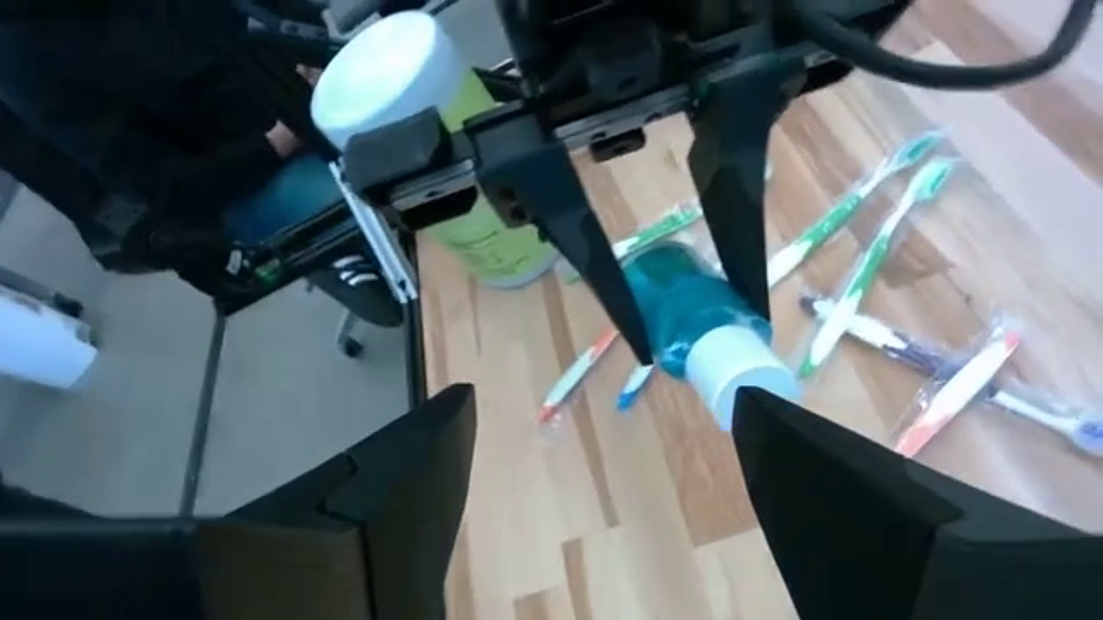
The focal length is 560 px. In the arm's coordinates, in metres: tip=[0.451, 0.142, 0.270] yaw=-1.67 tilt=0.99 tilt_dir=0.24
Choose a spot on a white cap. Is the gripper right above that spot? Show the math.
White cap: pixel (733, 362)
Where the gripper would land: (787, 570)
Error right in the image ≈ 0.020 m (measured parallel to the ground, though from here the point appears left of the landing spot)
Error up in the image ≈ 0.021 m
Image right, in the arm's axes = (cos(yaw), sin(yaw)) = (cos(-1.67), sin(-1.67)) = (-0.099, -0.995)
Image up, in the arm's axes = (-sin(yaw), cos(yaw)) = (0.995, -0.099)
Move = error right * image right + error up * image up = 0.020 * (-0.099, -0.995) + 0.021 * (0.995, -0.099) = (0.019, -0.022) m
Target = tip + move = (0.451, 0.142) + (0.019, -0.022) = (0.470, 0.120) m
Distance to move = sqrt(0.019^2 + (-0.022)^2) = 0.029 m
Lined up (within 0.02 m)? 0.029 >= 0.02, so no
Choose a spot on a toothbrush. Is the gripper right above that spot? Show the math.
Toothbrush: pixel (933, 174)
Where the gripper would land: (787, 570)
Error right in the image ≈ 0.145 m
Error up in the image ≈ 0.239 m
Image right, in the arm's axes = (cos(yaw), sin(yaw)) = (cos(-1.67), sin(-1.67)) = (-0.099, -0.995)
Image up, in the arm's axes = (-sin(yaw), cos(yaw)) = (0.995, -0.099)
Move = error right * image right + error up * image up = 0.145 * (-0.099, -0.995) + 0.239 * (0.995, -0.099) = (0.223, -0.168) m
Target = tip + move = (0.451, 0.142) + (0.223, -0.168) = (0.674, -0.026) m
Distance to move = sqrt(0.223^2 + (-0.168)^2) = 0.279 m
Lined up (within 0.02 m)? 0.279 >= 0.02, so no
